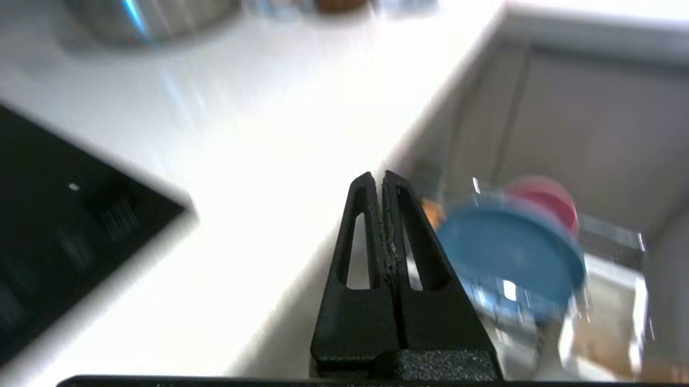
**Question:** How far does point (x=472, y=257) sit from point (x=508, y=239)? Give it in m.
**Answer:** 0.05 metres.

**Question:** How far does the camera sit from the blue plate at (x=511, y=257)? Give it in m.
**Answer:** 0.49 metres.

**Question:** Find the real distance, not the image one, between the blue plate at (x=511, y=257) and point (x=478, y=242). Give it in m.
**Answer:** 0.05 metres.

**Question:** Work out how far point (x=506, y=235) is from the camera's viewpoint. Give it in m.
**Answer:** 0.49 metres.

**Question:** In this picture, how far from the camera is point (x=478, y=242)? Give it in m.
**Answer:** 0.50 metres.

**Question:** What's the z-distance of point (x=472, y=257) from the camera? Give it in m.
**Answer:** 0.50 metres.

